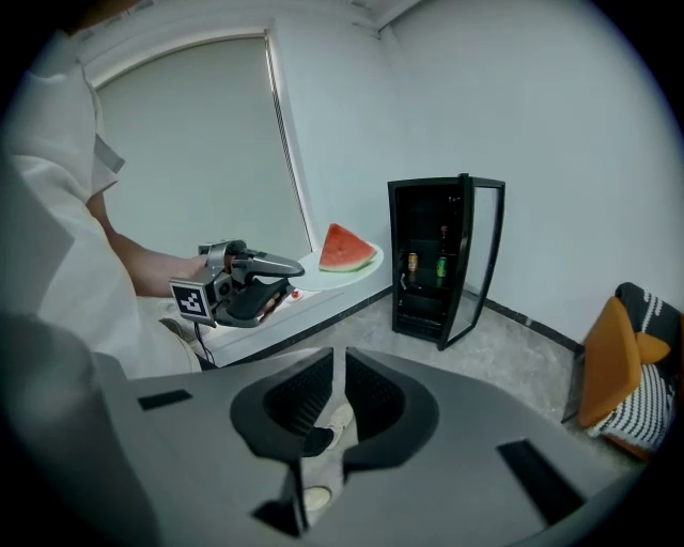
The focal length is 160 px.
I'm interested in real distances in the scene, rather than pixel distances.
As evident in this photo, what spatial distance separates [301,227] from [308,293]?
0.505 metres

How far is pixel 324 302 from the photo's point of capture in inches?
49.95

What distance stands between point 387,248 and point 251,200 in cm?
115.2

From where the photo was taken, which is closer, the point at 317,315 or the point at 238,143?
the point at 238,143

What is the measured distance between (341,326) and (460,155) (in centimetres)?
166.6

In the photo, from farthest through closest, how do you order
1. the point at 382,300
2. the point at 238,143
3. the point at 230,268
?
the point at 382,300 > the point at 238,143 > the point at 230,268

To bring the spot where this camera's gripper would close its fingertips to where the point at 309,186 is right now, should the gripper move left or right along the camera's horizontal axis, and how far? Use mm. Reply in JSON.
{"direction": "left", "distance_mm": 194}

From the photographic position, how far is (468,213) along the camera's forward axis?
0.567m

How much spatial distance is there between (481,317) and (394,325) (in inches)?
31.36

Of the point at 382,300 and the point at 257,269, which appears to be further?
the point at 382,300

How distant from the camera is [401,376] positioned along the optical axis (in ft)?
0.221

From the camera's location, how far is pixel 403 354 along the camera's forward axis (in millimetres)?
1016

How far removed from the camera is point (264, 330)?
42.39 inches

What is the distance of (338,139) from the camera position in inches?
34.61

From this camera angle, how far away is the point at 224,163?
2.527ft

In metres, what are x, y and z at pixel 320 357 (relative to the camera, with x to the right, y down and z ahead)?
(-0.014, 0.052, 0.091)

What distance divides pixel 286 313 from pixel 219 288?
1025mm

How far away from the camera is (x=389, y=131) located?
1.016m

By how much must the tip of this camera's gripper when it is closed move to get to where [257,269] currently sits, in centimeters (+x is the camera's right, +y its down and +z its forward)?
(-11.7, -5.6, 11.2)

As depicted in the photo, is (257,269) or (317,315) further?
(317,315)

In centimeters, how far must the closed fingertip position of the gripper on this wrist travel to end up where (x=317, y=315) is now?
122.8

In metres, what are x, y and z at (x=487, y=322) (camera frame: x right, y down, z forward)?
(1.217, 0.419, 1.049)

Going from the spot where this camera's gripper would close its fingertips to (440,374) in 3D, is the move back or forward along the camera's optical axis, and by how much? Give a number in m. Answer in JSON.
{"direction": "back", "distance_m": 0.043}

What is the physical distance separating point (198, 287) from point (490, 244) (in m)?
1.220

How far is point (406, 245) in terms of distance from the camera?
1.002m

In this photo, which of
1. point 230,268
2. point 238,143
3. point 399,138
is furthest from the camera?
point 399,138

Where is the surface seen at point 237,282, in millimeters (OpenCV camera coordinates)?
(-155, 16, 215)
